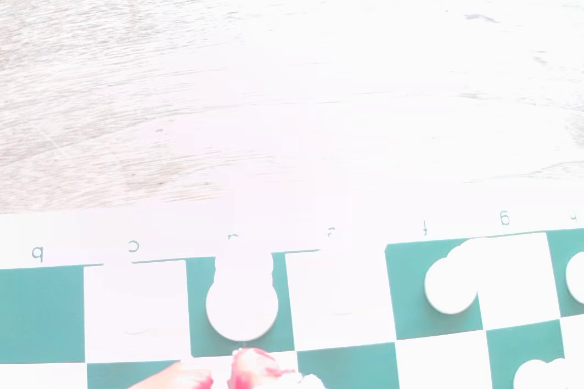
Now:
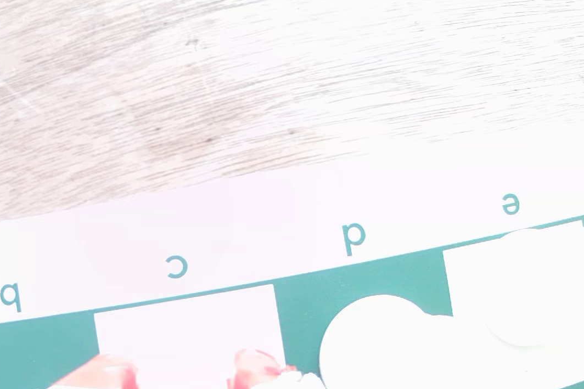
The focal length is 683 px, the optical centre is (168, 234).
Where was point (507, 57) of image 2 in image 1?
[346, 152]
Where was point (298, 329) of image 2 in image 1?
[196, 289]
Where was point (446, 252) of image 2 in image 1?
[287, 255]
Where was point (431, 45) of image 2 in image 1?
[297, 142]
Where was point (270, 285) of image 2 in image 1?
[183, 261]
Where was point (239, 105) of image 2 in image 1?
[180, 166]
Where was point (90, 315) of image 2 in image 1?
[82, 267]
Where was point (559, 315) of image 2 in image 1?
[361, 300]
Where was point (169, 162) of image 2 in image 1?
[137, 192]
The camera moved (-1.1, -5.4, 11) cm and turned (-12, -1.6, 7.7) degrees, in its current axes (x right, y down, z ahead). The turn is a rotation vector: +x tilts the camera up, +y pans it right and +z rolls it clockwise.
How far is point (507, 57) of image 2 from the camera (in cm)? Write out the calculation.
Match in image 1: (346, 152)
Lens distortion: too large to triangulate
Depth ≈ 13.6 cm
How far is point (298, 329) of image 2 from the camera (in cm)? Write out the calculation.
Match in image 1: (196, 289)
Lens distortion: small
Without the rotation = (196, 289) rotated by (12, 1.6, -7.7) degrees = (213, 140)
Parallax in y = 140 - 329 = -189 px
Pixels from centre = 140 - 234 = -94 px
Depth = (focal length · move down - pixels from centre · move ahead) / parallax = (683 · (-5.4) - (-94) · 11) / (-189) = (-3688.2 - (-1034)) / (-189) = -2654.2 / (-189) = 14.0 cm
